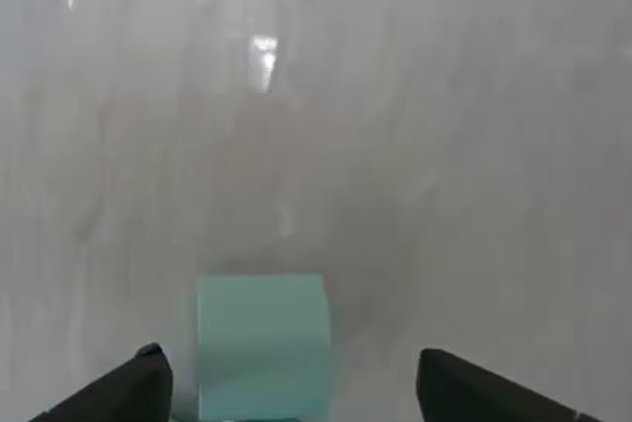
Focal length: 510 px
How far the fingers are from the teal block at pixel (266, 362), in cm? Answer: 0.7 cm
